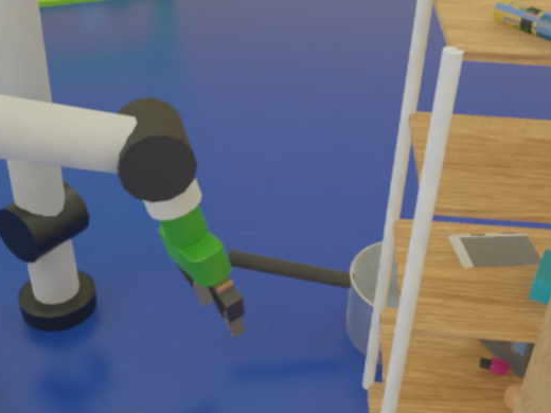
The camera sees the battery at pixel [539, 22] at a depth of 0.488 m.
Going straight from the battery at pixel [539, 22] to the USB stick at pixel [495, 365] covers 0.401 m.
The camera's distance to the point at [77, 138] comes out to 0.666 m.
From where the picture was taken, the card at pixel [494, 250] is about 0.716 m away.
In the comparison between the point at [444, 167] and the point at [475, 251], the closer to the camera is the point at [444, 167].
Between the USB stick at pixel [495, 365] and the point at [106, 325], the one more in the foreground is the USB stick at pixel [495, 365].
